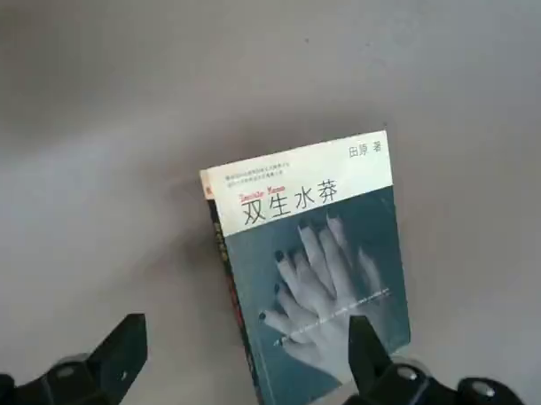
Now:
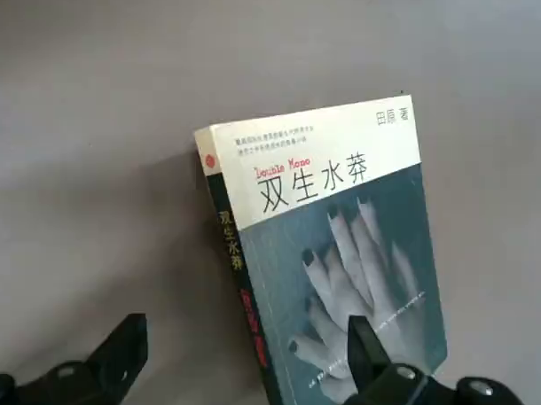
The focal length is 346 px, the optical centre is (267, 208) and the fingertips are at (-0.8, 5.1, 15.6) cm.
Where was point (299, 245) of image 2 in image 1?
[272, 247]
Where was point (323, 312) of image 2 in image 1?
[289, 295]
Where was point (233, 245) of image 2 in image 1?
[221, 245]
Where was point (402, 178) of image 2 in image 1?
[372, 198]
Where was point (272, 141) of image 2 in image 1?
[255, 175]
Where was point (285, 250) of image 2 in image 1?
[260, 250]
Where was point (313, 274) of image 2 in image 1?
[283, 268]
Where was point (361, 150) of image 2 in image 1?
[332, 177]
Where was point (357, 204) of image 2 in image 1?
[326, 218]
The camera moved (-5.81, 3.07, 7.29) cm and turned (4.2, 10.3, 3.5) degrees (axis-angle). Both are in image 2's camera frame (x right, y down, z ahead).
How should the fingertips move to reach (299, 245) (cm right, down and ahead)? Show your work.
Match in image 1: (272, 247)
Lens distortion: small
Without the rotation = (272, 247) rotated by (-4.2, -10.3, -3.5) degrees = (212, 275)
Parallax in x = 212 − 299 = -87 px
Pixels from centre = 212 − 267 = -55 px
Depth = (focal length × move right − pixels from centre × move ahead) ÷ parallax = (346 × (-5.81) − (-55) × 7.29) ÷ (-87) = (-2010.26 − (-400.95)) ÷ (-87) = -1609.31 ÷ (-87) = 18.5 cm
Right of the camera = (x − centre x) × depth ÷ focal length = (299 − 267) × 18.5 ÷ 346 = 1.7 cm
Down from the camera = (y − centre y) × depth ÷ focal length = (245 − 208) × 18.5 ÷ 346 = 2.0 cm
Offset = (right, down, depth) − fingertips = (1.7, 2.0, 18.5) − (-0.8, 5.1, 15.6) = (2.5, -3.1, 2.9) cm
If I closed now, would that point be between the fingertips? no
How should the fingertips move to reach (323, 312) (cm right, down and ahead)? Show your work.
Match in image 1: (289, 295)
Lens distortion: small
Without the rotation = (289, 295) rotated by (-4.2, -10.3, -3.5) degrees = (233, 323)
Parallax in x = 233 − 323 = -90 px
Pixels from centre = 233 − 267 = -34 px
Depth = (focal length × move right − pixels from centre × move ahead) ÷ parallax = (346 × (-5.81) − (-34) × 7.29) ÷ (-90) = (-2010.26 − (-247.86)) ÷ (-90) = -1762.4 ÷ (-90) = 19.6 cm
Right of the camera = (x − centre x) × depth ÷ focal length = (323 − 267) × 19.6 ÷ 346 = 3.2 cm
Down from the camera = (y − centre y) × depth ÷ focal length = (312 − 208) × 19.6 ÷ 346 = 5.9 cm
Offset = (right, down, depth) − fingertips = (3.2, 5.9, 19.6) − (-0.8, 5.1, 15.6) = (4.0, 0.8, 4.0) cm
If I closed now, would that point be between the fingertips? no
